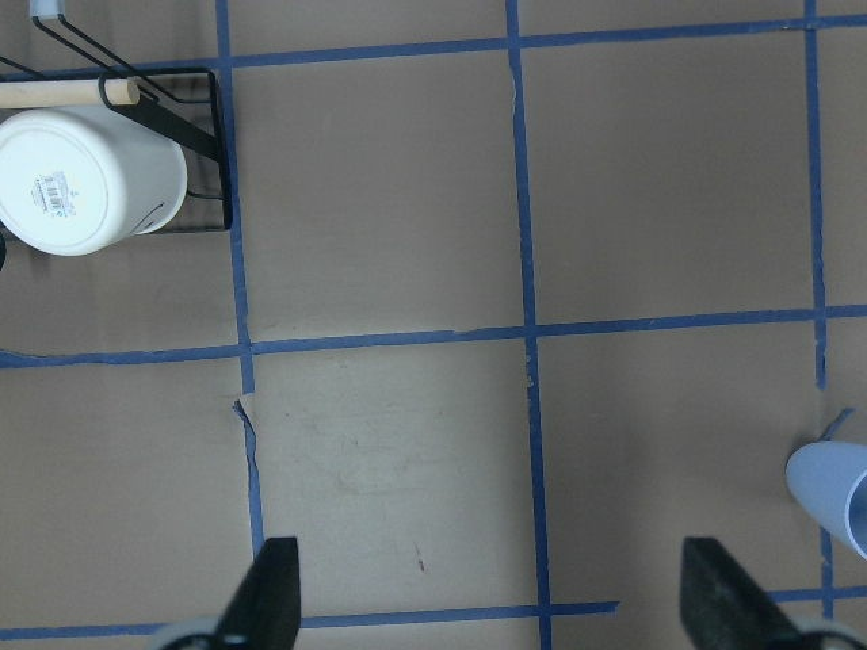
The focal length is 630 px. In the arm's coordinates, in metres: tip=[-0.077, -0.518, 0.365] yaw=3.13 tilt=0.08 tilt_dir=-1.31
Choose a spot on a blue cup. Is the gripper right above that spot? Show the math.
Blue cup: pixel (827, 473)
Going straight down, the gripper lands at: (461, 381)
Error right in the picture ~ 0.267 m
Error up in the picture ~ -0.062 m
Picture right, in the arm's axes = (cos(yaw), sin(yaw)) = (cos(3.13), sin(3.13)) = (-1.000, 0.012)
Picture up, in the arm's axes = (-sin(yaw), cos(yaw)) = (-0.012, -1.000)
Move = error right * picture right + error up * picture up = 0.267 * (-1.000, 0.012) + (-0.062) * (-0.012, -1.000) = (-0.266, 0.065) m
New position = tip + move = (-0.077, -0.518) + (-0.266, 0.065) = (-0.343, -0.453) m
Length of the move = sqrt((-0.266)**2 + 0.065**2) = 0.274 m
Lined up (within 0.02 m)? 0.274 >= 0.02, so no
